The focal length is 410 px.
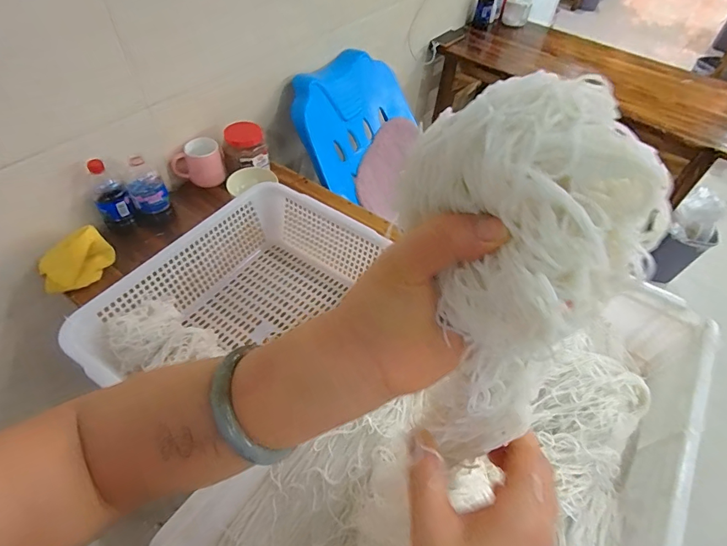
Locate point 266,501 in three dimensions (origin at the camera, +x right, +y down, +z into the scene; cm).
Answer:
(-12.8, 30.0, 54.3)

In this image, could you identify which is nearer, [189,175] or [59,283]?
[59,283]

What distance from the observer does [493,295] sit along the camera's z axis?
183 millimetres

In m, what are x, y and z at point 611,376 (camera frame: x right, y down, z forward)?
(0.360, 0.150, 0.601)

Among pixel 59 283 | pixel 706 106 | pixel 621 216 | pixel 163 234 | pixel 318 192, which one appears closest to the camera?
pixel 621 216

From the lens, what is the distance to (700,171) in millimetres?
1411

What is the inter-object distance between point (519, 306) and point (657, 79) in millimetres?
2062

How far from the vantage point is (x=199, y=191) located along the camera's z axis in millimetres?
1051

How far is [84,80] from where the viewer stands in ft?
2.59

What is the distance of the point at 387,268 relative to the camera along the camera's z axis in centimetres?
20.1

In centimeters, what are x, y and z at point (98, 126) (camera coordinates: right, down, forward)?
(-53.2, -29.4, 82.9)

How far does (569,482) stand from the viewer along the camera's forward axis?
50.4 centimetres

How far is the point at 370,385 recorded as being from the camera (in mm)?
218

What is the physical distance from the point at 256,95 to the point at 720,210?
1796mm

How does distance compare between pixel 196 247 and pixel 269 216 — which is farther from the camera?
pixel 269 216

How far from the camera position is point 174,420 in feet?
0.80

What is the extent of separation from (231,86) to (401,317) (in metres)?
1.08

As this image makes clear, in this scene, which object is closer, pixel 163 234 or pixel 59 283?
pixel 59 283

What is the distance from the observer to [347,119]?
1271mm

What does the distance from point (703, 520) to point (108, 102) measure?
2208 mm

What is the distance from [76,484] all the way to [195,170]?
900mm

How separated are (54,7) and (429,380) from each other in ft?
2.93

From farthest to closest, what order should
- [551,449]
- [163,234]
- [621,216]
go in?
[163,234]
[551,449]
[621,216]
